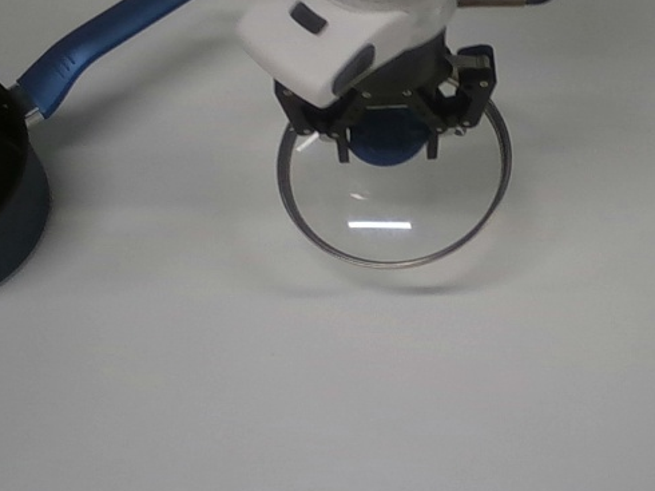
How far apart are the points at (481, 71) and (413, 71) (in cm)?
6.7
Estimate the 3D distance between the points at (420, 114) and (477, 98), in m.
0.038
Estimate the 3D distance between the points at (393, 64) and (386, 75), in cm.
1.0
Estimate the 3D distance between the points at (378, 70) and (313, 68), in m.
0.070
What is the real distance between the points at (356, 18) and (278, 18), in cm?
4.2
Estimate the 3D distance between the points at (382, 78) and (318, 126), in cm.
11.2
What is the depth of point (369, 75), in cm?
68.6
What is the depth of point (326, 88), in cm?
62.1
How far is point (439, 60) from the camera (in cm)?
70.7
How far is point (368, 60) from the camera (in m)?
0.635
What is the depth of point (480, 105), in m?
0.769
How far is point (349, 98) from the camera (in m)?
0.746
